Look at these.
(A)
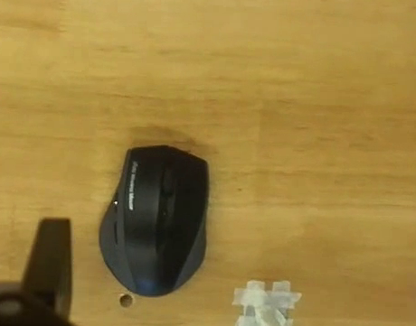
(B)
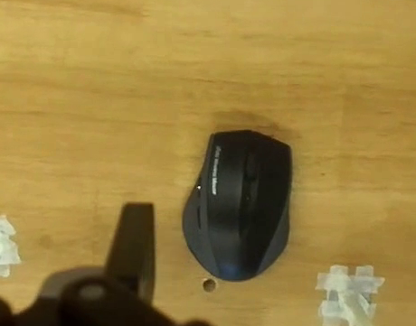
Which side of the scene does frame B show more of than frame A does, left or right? left
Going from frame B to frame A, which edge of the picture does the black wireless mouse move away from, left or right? right
